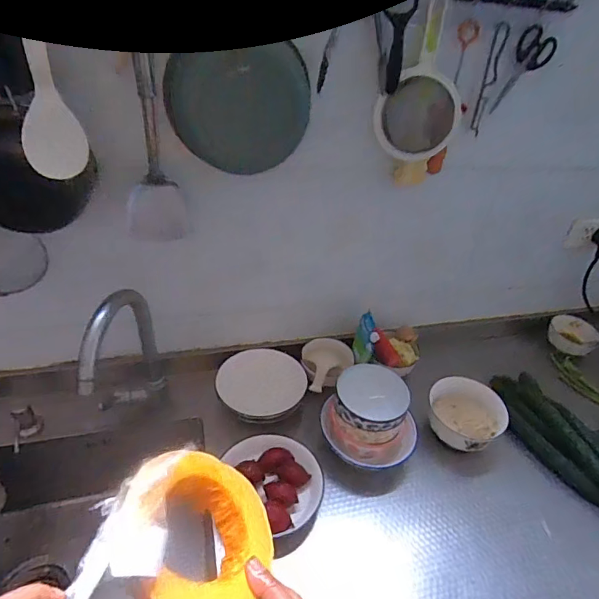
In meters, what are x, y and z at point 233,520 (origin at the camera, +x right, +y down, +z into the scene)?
(-0.063, 0.211, 0.432)

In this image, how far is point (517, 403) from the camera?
0.911 m

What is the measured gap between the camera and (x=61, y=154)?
0.547 metres

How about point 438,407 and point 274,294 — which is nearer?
point 438,407

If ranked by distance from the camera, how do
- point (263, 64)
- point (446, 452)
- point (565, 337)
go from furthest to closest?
point (565, 337)
point (446, 452)
point (263, 64)

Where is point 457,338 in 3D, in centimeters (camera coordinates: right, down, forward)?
(38.5, 9.6, 107.9)

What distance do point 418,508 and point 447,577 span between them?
10.6 centimetres

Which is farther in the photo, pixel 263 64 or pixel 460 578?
pixel 460 578

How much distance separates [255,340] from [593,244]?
2.708 feet

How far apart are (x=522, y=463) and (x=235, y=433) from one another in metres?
0.556

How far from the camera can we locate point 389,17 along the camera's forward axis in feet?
2.085

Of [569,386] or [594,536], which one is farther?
[569,386]

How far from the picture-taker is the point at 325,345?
38.49 inches

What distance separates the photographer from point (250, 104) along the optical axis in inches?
24.24

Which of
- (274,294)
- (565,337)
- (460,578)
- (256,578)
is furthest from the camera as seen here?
(565,337)

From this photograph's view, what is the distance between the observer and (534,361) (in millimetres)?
1050

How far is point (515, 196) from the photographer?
1.033 m

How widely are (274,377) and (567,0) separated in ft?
2.592

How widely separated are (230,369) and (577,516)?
2.202ft

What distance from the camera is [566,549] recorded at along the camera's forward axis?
2.391 ft

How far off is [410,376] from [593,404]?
0.396m

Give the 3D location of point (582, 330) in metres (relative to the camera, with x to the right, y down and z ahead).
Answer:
(0.716, 0.079, 1.114)

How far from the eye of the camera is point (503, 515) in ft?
2.518
